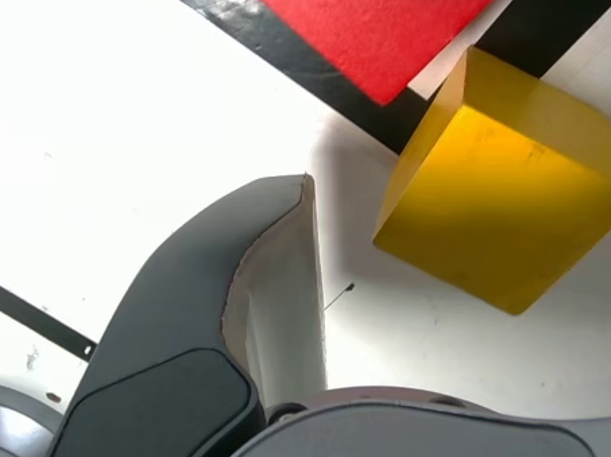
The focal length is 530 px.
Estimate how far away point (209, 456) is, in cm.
6.3
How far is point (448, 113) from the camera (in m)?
0.11
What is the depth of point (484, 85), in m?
0.11
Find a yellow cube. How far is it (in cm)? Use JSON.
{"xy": [514, 177], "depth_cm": 10.5}
